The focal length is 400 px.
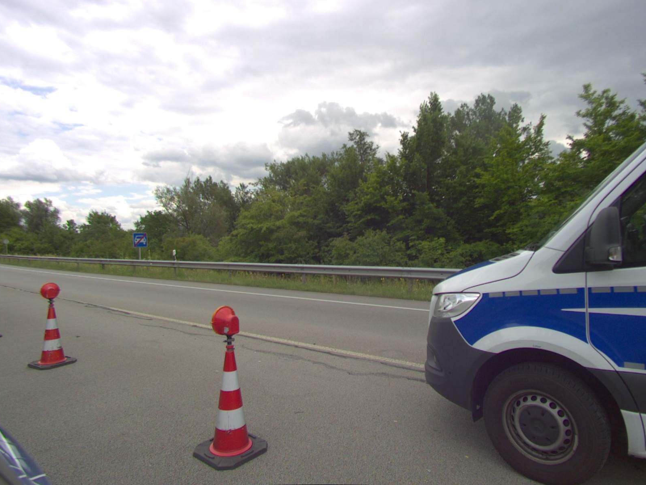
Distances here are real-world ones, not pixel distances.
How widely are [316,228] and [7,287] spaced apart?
44.0ft

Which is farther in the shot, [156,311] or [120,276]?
[120,276]

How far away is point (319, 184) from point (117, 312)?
1541 centimetres

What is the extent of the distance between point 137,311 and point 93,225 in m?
57.7

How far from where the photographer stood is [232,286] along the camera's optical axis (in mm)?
14658

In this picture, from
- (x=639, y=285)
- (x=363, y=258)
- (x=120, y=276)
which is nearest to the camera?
(x=639, y=285)

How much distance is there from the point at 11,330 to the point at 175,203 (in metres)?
44.8

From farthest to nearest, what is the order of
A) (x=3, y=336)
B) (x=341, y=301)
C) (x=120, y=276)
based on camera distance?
(x=120, y=276) → (x=341, y=301) → (x=3, y=336)

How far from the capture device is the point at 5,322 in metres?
8.23

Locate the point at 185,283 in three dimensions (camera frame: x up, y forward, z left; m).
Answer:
(-1.60, 16.07, 5.48)

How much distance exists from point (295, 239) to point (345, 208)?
11.2ft

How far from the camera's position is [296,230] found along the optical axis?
68.2 ft

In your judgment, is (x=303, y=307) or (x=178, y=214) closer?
(x=303, y=307)

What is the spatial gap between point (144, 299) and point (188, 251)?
47.1 feet

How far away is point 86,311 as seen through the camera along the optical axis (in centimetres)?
949

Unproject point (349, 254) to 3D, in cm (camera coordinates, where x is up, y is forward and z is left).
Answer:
(-50, 1692, -112)

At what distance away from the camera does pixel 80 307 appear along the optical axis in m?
10.1

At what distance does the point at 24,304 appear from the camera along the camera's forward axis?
427 inches

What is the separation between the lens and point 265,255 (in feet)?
67.8

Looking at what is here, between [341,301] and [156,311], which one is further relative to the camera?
[341,301]

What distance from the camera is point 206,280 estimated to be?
53.2ft

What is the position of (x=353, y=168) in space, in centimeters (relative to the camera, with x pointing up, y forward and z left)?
(385, 2170, -162)

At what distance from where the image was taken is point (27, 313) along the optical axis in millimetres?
9286
